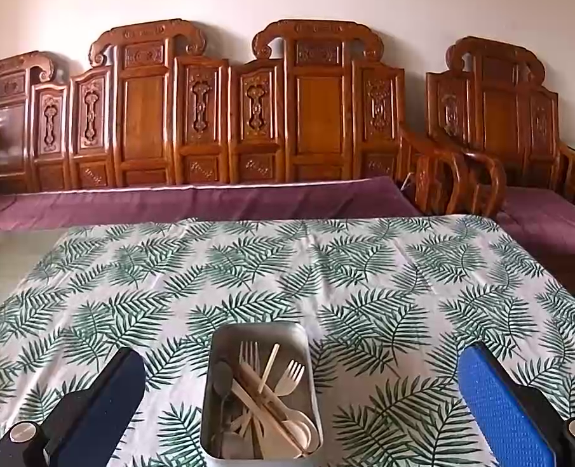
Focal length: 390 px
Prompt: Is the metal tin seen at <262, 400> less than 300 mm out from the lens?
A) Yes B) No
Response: B

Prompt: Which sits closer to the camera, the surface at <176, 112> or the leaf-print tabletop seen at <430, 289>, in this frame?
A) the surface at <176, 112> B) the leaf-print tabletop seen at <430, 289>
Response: B

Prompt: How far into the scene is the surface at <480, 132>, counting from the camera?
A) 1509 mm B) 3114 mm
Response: A

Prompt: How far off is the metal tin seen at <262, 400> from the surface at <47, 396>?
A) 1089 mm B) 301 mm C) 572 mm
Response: B

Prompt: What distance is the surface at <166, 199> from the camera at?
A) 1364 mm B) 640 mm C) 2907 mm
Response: A

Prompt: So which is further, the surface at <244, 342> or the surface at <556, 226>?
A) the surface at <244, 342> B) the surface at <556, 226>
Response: B

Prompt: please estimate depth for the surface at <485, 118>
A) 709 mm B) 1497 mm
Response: B

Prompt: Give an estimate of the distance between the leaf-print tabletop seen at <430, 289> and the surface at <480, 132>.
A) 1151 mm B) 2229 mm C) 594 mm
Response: A

